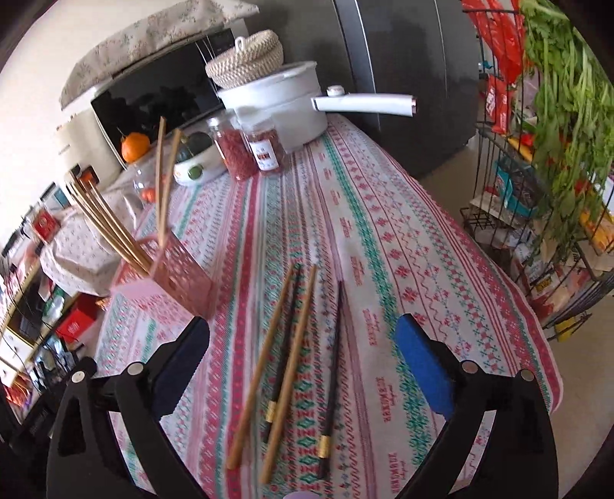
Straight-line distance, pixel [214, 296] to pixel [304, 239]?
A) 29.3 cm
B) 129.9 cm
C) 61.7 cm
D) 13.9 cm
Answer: D) 13.9 cm
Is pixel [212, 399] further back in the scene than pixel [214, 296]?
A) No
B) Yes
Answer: A) No
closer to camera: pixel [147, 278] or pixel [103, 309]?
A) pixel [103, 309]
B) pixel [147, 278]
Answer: B) pixel [147, 278]
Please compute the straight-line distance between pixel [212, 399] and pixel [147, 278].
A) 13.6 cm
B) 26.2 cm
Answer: A) 13.6 cm
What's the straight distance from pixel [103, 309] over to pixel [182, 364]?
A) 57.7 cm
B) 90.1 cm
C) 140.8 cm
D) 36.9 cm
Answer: B) 90.1 cm
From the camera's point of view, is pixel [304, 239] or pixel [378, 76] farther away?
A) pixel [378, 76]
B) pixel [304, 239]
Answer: A) pixel [378, 76]
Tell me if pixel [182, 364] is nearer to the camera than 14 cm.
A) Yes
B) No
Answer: A) Yes
